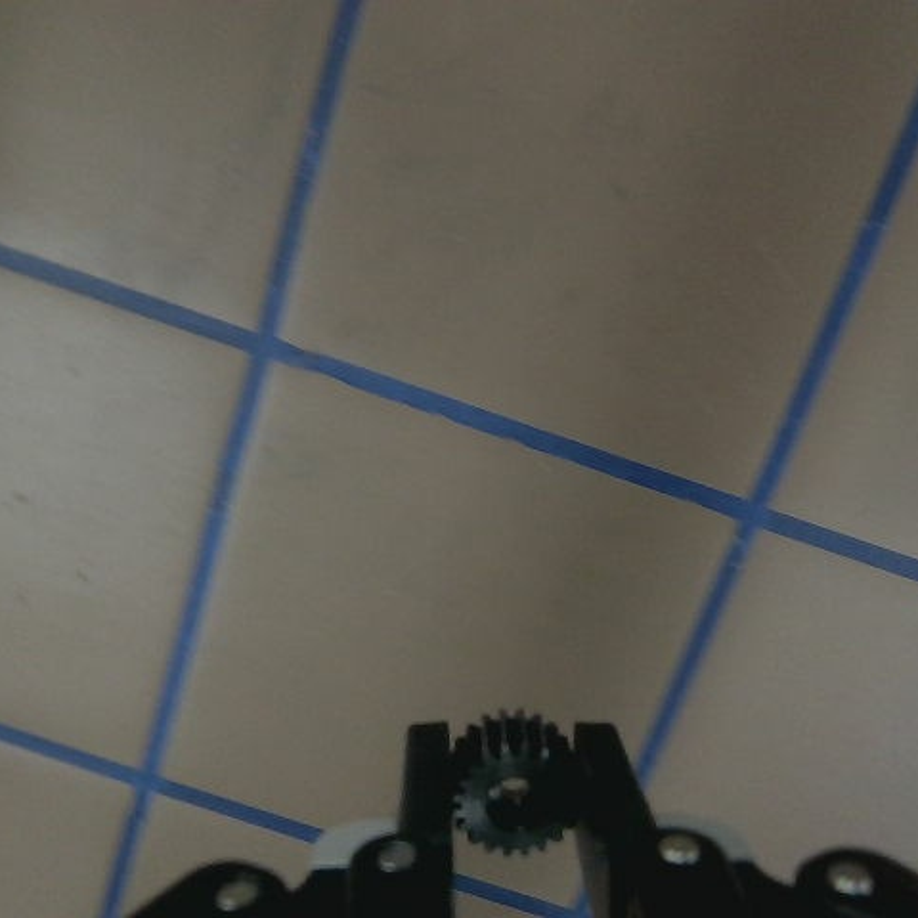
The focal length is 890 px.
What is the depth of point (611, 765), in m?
0.137
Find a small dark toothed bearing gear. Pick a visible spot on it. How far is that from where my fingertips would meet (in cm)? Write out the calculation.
Where the fingertips would meet: at (511, 779), depth ≈ 16.0 cm
Small dark toothed bearing gear: at (515, 760), depth ≈ 14.1 cm
Ahead = object depth − fingertip depth = 14.1 − 16.0 = -1.9 cm
Right of the fingertips ≈ -0.1 cm
Down from the fingertips ≈ -1.0 cm
Total distance = √(ahead² + right² + down²) = √((-1.9)² + (-0.1)² + (-1.0)²) = 2.1 cm
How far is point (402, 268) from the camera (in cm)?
39.5
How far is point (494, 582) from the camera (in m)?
0.430
